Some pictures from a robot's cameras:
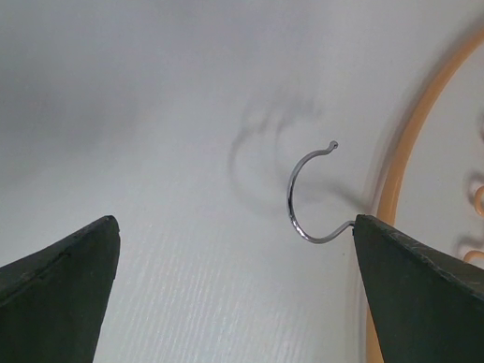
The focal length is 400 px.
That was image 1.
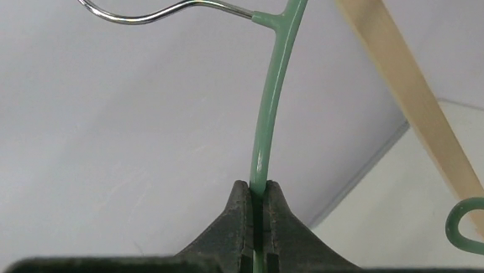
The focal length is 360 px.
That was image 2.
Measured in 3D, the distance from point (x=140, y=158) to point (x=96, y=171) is 2.9 inches.
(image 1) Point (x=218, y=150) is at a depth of 8.3 inches.
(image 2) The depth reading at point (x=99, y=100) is 23.6 inches.
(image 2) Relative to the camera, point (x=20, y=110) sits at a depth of 22.4 inches.
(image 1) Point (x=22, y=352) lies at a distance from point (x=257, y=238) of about 5.9 inches.
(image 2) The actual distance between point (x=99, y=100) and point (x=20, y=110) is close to 4.4 inches.
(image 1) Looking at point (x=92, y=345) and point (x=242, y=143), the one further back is point (x=242, y=143).
